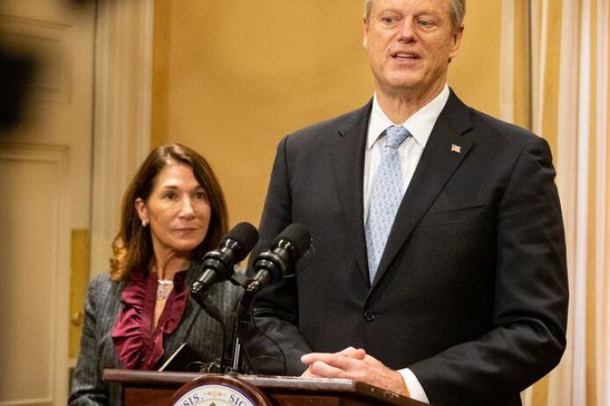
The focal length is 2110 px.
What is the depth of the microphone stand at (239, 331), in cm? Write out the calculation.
Opposite edges: (243, 279), (235, 374)
Real size across the line of sight ≈ 16.2 cm
Size in pixels = sqrt((243 - 235)^2 + (374 - 279)^2) = 95 px
Depth = focal length * real size / size in pixels = 2110 * 16.2 / 95 = 359.8 cm
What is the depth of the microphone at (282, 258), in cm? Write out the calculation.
Opposite edges: (308, 230), (247, 291)
Real size across the line of sight ≈ 14.7 cm
Size in pixels = sqrt((308 - 247)^2 + (291 - 230)^2) = 86 px
Depth = focal length * real size / size in pixels = 2110 * 14.7 / 86 = 360.7 cm
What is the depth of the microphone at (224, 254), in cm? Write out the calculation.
Opposite edges: (252, 224), (193, 295)
Real size across the line of sight ≈ 16.0 cm
Size in pixels = sqrt((252 - 193)^2 + (295 - 224)^2) = 92 px
Depth = focal length * real size / size in pixels = 2110 * 16.0 / 92 = 367.0 cm
